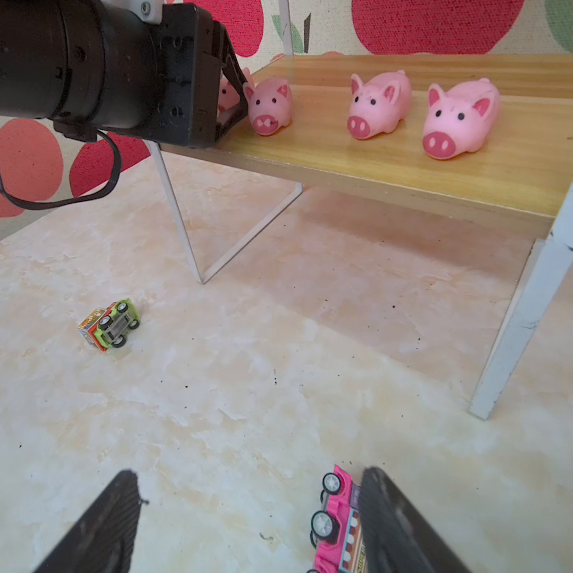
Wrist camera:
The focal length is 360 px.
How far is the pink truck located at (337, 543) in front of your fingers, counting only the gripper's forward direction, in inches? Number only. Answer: 2
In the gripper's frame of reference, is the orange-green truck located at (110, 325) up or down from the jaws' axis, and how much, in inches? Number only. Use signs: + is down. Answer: 4
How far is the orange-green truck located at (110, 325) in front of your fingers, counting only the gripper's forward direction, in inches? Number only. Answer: 10
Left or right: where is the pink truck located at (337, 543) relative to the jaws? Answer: right
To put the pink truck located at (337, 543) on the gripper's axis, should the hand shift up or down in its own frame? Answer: down
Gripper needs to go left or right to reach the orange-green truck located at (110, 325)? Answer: left
